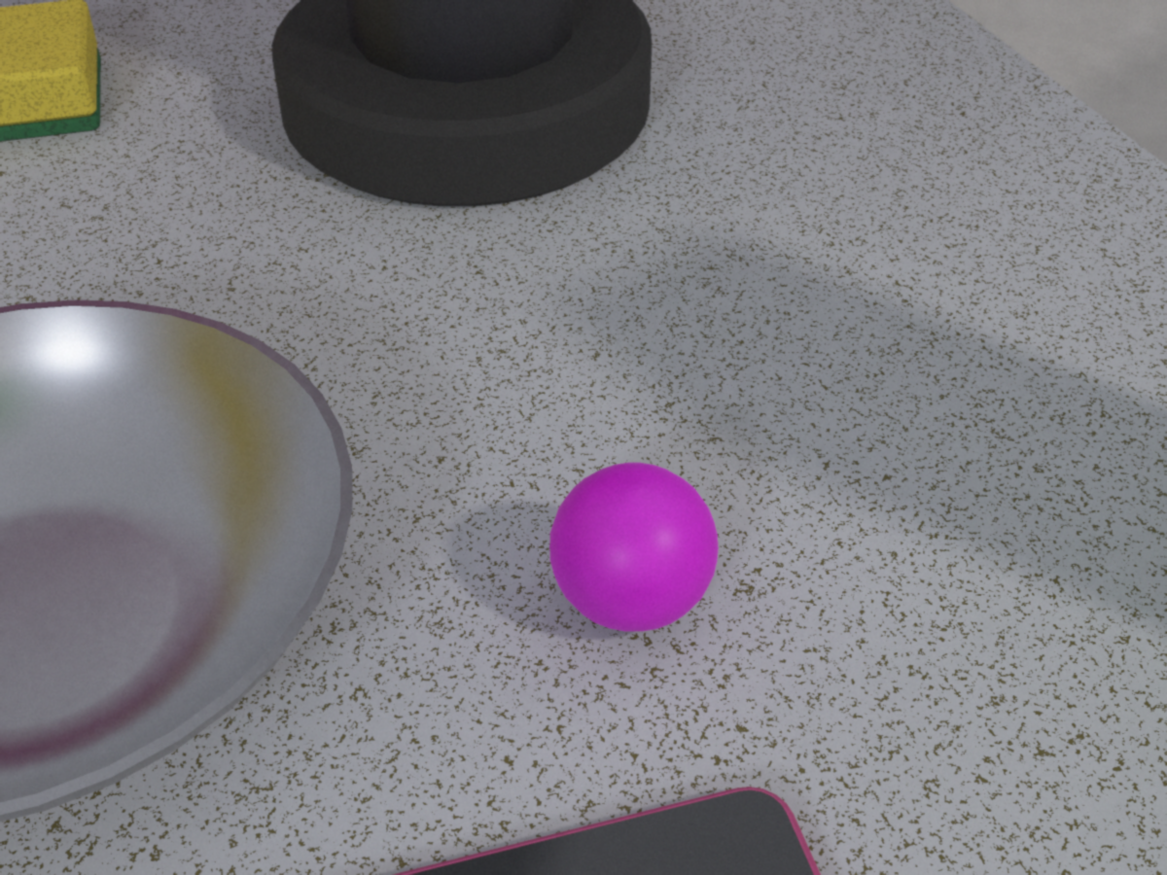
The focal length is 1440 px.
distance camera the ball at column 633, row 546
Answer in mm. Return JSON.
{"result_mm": 343}
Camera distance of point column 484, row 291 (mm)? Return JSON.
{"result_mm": 477}
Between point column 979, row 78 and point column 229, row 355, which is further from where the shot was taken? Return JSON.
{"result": "point column 979, row 78"}
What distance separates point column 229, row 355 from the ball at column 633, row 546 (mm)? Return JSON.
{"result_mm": 132}
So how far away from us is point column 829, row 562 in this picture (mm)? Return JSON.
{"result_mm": 390}
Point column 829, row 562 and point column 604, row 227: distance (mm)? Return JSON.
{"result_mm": 167}
